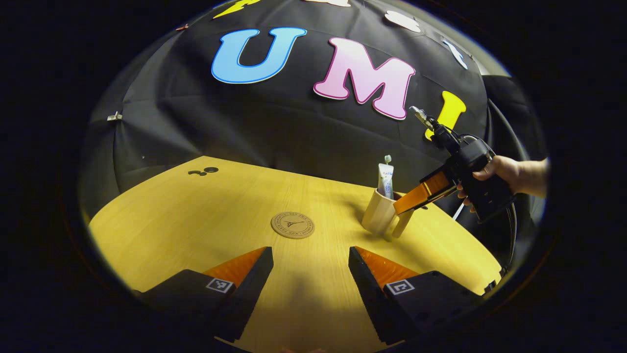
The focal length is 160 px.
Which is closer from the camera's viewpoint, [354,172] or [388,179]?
[388,179]

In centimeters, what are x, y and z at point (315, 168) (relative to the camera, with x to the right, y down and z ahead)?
(0.9, -4.8, 61.1)

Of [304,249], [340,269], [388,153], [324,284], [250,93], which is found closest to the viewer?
[324,284]

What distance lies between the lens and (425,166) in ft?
1.944

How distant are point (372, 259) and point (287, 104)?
20.10 inches

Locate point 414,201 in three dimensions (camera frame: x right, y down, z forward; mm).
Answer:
(186, 45, 243)

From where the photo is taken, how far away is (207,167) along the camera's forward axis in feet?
1.507

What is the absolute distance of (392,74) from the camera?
1.301 feet

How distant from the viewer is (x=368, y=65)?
0.384m

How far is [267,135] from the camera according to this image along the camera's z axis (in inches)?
20.50

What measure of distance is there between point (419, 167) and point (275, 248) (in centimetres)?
68.4

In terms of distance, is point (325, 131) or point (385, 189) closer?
point (385, 189)

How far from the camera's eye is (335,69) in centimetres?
39.1

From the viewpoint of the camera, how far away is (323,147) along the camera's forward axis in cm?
55.8

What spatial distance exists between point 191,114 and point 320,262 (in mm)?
668

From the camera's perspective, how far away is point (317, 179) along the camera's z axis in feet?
1.985

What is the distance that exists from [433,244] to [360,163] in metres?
0.428

